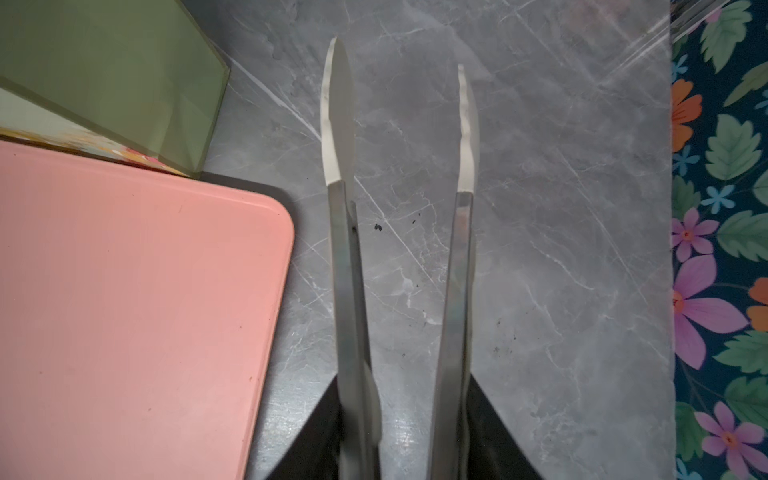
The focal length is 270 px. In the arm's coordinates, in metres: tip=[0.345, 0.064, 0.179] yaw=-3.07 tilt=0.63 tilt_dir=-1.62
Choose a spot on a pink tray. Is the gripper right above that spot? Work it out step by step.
Pink tray: at (145, 261)
Spot straight below the gripper: (383, 317)
Error right in the image ≈ -0.212 m
Error up in the image ≈ 0.048 m
Image right, in the arm's axes = (cos(yaw), sin(yaw)) = (cos(-3.07), sin(-3.07)) = (-0.997, -0.072)
Image up, in the arm's axes = (-sin(yaw), cos(yaw)) = (0.072, -0.997)
Move = error right · image right + error up · image up = -0.212 · (-0.997, -0.072) + 0.048 · (0.072, -0.997) = (0.215, -0.033) m
Goal = tip + move = (0.345, 0.064) + (0.215, -0.033) = (0.560, 0.031) m
Length of the move = √(0.215² + (-0.033)²) = 0.218 m
Lined up (within 0.02 m)? 0.218 ≥ 0.02, so no
